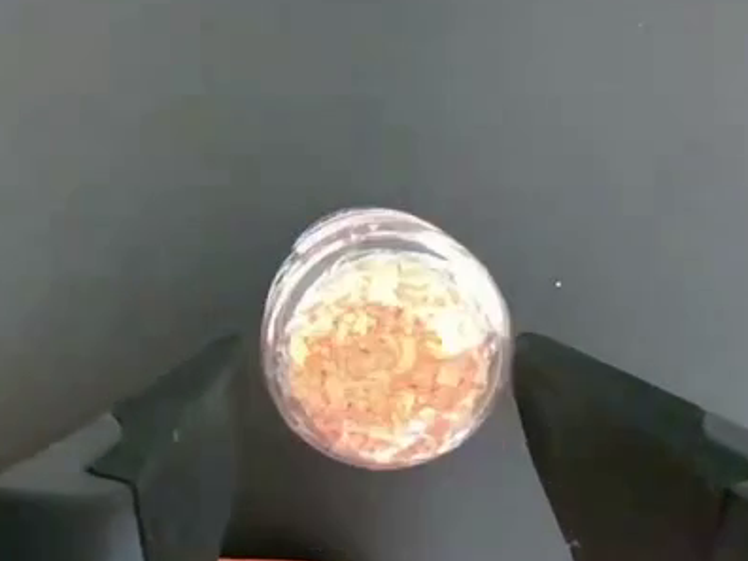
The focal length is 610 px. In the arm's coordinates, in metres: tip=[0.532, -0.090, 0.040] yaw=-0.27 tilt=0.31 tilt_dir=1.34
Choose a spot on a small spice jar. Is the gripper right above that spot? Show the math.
Small spice jar: pixel (382, 339)
Spot straight below the gripper: (382, 359)
Offset right in the image ~ -0.002 m
Offset up in the image ~ 0.008 m
Image right, in the arm's axes = (cos(yaw), sin(yaw)) = (cos(-0.27), sin(-0.27)) = (0.964, -0.267)
Image up, in the arm's axes = (-sin(yaw), cos(yaw)) = (0.267, 0.964)
Move = offset right * image right + offset up * image up = -0.002 * (0.964, -0.267) + 0.008 * (0.267, 0.964) = (0.000, 0.008) m
Target = tip + move = (0.532, -0.090) + (0.000, 0.008) = (0.532, -0.082) m
Length of the move = sqrt(0.000**2 + 0.008**2) = 0.008 m
Lined up (within 0.02 m)? 0.008 < 0.02, so yes
